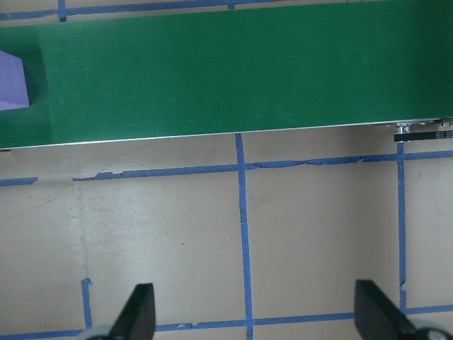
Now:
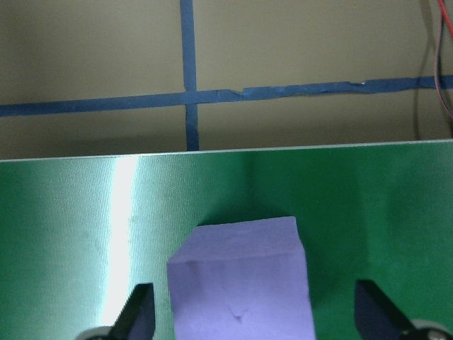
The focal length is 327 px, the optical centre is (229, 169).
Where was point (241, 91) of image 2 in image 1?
out of view
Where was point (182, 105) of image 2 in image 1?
[226, 6]
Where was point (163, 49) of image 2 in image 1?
out of view
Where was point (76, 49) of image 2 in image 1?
out of view
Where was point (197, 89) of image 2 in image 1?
out of view
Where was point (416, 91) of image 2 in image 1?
out of view
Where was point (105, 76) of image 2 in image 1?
out of view
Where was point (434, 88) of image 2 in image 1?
out of view
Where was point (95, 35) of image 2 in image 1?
out of view
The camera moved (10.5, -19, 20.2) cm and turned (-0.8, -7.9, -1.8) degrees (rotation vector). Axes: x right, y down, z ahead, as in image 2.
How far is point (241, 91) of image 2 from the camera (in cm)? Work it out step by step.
Match in image 1: out of view, so can't triangulate
Estimated depth ≈ 25.5 cm
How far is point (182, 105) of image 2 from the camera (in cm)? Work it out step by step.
Match in image 1: (226, 6)
Lens distortion: small
Without the rotation = (226, 6) rotated by (0.8, 7.9, 1.8) degrees = (277, -1)
Disparity in y = -1 − 105 = -106 px
Pixels from centre = -1 − 169 = -170 px
Depth = (focal length × move down − pixels from centre × move ahead) ÷ disparity = (327 × (-19) − (-170) × 20.2) ÷ (-106) = (-6213 − (-3434)) ÷ (-106) = -2779 ÷ (-106) = 26.2 cm
